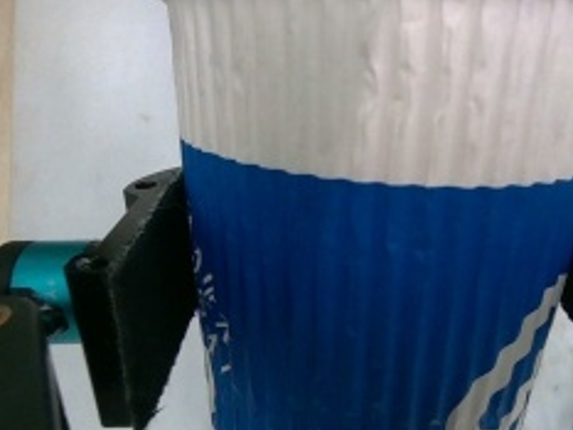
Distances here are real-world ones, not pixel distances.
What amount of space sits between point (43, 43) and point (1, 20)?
1.8 centimetres

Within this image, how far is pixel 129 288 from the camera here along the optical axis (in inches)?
2.91

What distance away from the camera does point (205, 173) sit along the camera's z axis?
7.4 cm

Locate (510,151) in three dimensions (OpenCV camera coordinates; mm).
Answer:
(26, -7, 59)

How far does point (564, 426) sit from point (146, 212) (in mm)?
173

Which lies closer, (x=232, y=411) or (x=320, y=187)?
(x=320, y=187)

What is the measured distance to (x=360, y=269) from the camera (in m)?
0.063

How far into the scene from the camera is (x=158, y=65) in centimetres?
21.3

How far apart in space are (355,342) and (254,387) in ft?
0.063

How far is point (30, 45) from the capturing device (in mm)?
209

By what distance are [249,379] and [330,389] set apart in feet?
0.043

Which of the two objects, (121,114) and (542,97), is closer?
(542,97)

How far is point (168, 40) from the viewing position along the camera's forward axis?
21.7 cm

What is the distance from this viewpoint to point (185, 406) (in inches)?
6.70

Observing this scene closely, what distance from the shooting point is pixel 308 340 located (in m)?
0.068

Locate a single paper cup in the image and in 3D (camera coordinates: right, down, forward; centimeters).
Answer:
[402,242], at (1.4, 0.3, 6.1)

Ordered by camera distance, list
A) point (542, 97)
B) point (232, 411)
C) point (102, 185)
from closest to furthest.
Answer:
point (542, 97) < point (232, 411) < point (102, 185)

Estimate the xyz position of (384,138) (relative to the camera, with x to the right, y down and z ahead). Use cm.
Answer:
(1.1, -0.8, 5.8)
